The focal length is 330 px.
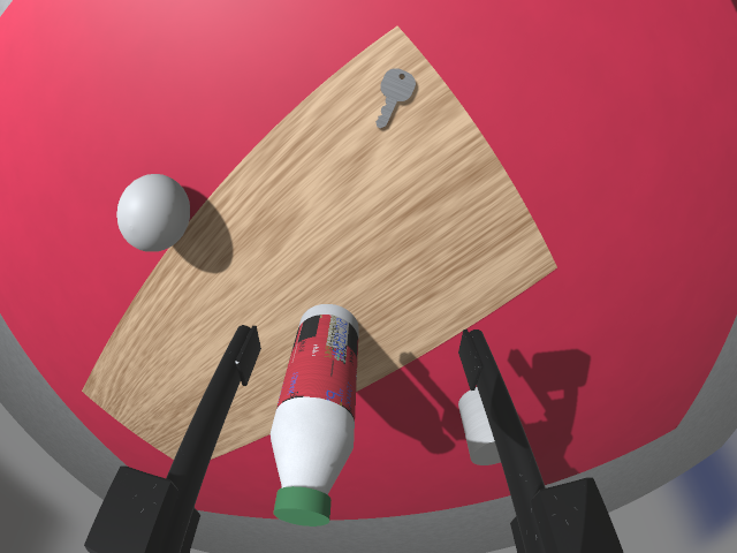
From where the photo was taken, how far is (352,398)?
20.6cm

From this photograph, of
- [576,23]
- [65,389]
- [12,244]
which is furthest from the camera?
[65,389]

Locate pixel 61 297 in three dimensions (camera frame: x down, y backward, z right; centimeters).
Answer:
(2.6, -27.7, -37.3)

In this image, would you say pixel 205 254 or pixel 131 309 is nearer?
pixel 205 254

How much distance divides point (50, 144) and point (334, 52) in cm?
28.3

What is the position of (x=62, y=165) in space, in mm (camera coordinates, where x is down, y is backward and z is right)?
(-105, -203, -288)

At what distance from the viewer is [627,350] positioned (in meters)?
0.309

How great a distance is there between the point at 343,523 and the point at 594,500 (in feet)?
9.105

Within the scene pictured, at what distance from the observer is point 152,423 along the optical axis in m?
0.383

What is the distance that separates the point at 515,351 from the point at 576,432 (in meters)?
0.248

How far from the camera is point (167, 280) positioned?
26.1cm

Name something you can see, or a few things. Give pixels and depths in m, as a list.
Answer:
- key (394, 92): 0.188 m
- bottle (316, 414): 0.174 m
- ball (153, 212): 0.179 m
- cylinder (478, 430): 0.283 m

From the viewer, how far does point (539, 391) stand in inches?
13.15

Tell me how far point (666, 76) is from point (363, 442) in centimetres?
50.9

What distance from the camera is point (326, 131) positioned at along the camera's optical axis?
0.204m

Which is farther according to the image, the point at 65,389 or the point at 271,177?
the point at 65,389

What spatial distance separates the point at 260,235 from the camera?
0.791 feet

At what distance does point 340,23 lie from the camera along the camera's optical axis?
16.9 cm
